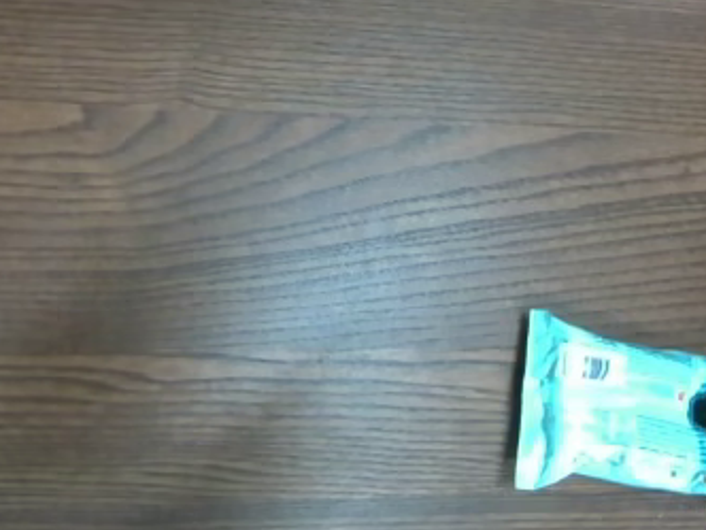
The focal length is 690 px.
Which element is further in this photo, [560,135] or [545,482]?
[560,135]

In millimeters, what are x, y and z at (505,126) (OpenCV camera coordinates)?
(81, -74, 373)

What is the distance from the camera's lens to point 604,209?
378 millimetres

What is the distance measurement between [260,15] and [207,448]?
21.8 centimetres

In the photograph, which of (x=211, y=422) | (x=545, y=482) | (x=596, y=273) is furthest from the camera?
(x=596, y=273)

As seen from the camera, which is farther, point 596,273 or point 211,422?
point 596,273

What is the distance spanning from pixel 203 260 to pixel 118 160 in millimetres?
64

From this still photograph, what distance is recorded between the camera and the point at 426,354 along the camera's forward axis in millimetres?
351

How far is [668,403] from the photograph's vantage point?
36.4 cm

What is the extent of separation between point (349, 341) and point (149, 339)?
0.319 ft

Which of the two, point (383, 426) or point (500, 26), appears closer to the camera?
point (383, 426)

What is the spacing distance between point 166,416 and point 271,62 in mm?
184

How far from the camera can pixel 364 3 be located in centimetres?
36.7

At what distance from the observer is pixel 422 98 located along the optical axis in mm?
367

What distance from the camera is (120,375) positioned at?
0.324 metres

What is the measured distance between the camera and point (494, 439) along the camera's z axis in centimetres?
35.2

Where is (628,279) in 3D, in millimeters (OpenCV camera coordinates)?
(148, 8, 375)

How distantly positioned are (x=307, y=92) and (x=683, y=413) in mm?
258

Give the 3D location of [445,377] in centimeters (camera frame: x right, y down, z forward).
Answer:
(4.7, 5.7, 35.1)

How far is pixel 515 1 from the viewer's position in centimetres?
38.3

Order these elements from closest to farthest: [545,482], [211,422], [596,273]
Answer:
[211,422], [545,482], [596,273]

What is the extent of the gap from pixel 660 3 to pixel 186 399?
0.339 metres

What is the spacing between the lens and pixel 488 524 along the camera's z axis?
34.6 centimetres
